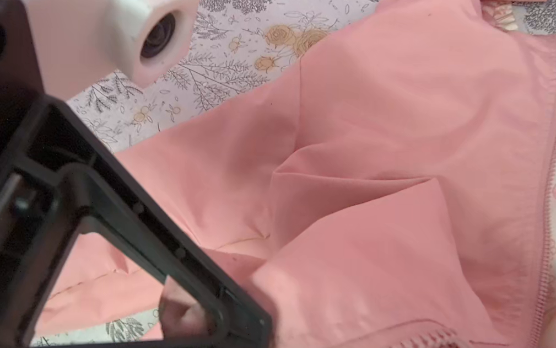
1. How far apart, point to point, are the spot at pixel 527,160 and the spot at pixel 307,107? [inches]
6.8
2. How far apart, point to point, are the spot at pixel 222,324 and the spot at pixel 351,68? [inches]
11.5
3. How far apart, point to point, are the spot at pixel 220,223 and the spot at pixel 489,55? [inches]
9.9
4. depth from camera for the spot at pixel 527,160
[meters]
0.311
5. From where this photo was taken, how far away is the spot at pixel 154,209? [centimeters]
9.0
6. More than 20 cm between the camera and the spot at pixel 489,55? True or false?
true
